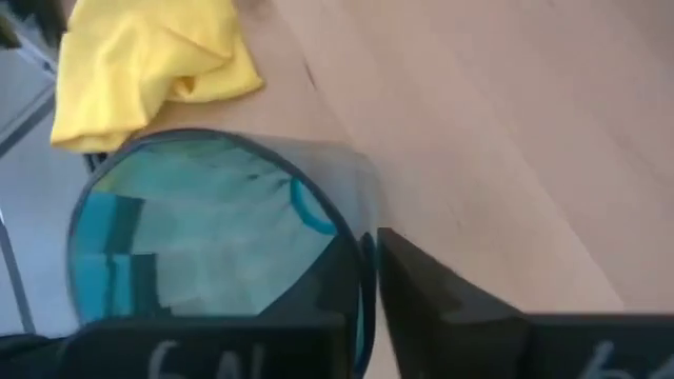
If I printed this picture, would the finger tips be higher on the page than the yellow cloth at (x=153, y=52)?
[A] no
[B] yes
[A]
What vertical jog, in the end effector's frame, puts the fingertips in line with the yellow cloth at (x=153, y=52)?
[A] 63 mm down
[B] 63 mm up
[B]
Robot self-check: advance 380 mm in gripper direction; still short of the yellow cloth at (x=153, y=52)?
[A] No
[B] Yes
[A]
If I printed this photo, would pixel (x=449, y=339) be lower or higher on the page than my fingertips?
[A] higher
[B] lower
[B]
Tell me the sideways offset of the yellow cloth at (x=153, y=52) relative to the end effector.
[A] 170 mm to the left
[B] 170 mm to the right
[A]
